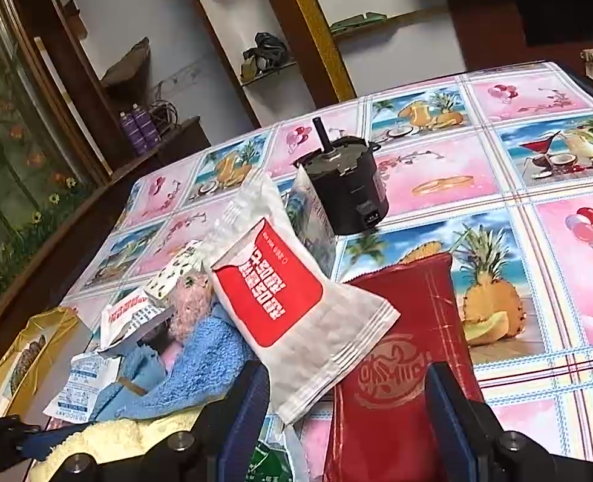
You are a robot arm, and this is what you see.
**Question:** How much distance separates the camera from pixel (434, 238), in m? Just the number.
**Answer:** 0.246

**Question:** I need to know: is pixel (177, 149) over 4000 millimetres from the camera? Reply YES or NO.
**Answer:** NO.

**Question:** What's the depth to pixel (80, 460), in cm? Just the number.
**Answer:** 6.7

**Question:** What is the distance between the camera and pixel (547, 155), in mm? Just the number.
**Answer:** 263

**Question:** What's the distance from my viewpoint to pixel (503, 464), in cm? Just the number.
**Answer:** 6.2

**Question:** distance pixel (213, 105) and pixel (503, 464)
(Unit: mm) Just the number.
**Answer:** 1875

